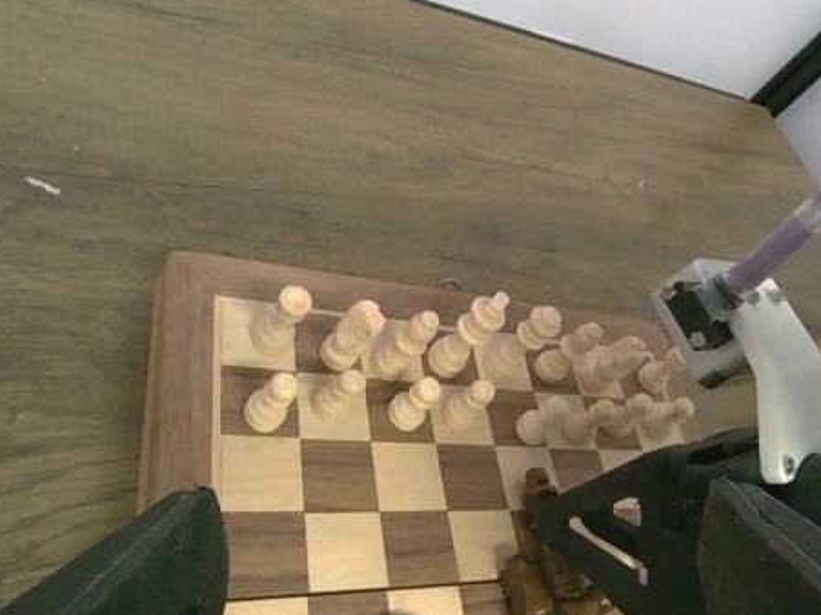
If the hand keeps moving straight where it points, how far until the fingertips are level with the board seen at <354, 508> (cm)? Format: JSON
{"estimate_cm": 13.9}
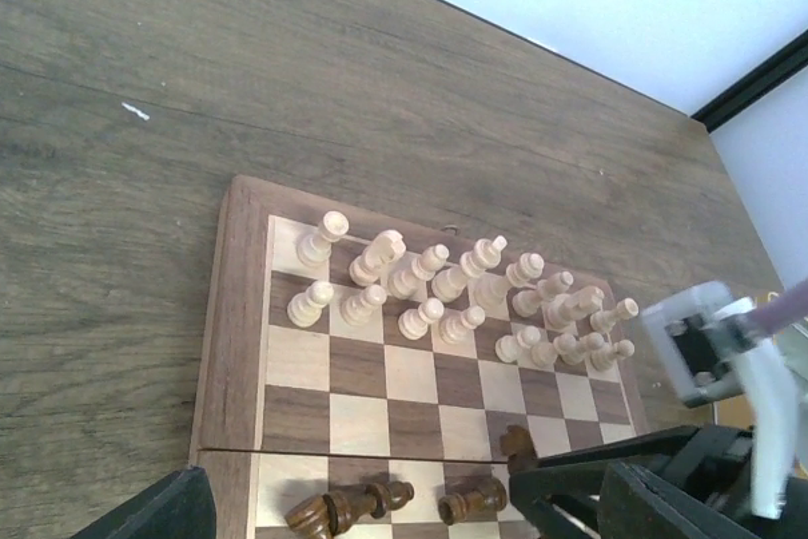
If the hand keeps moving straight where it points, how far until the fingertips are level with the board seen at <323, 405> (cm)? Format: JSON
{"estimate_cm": 12.8}
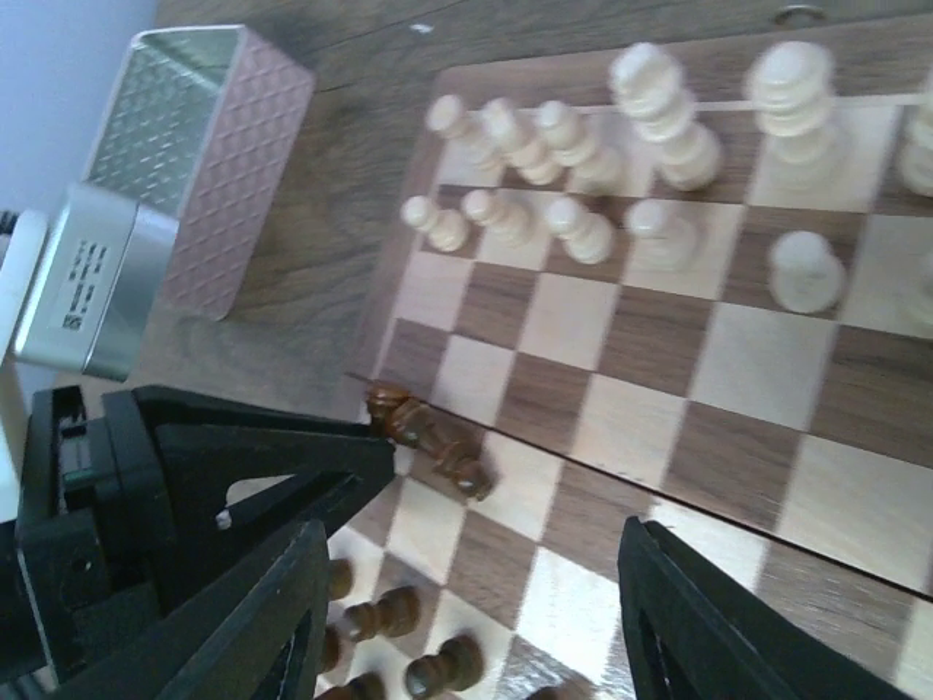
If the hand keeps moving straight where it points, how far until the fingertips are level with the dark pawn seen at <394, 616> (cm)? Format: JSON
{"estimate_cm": 6.9}
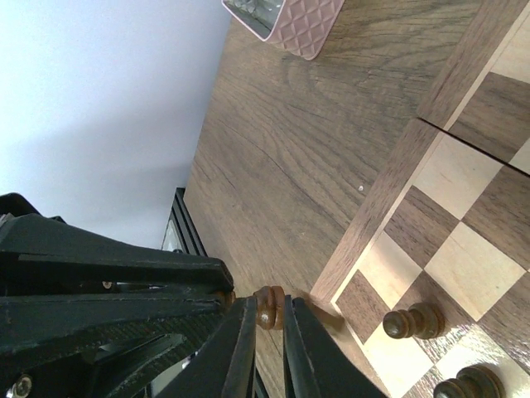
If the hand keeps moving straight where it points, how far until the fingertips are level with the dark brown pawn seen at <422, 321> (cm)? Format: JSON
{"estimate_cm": 3.4}
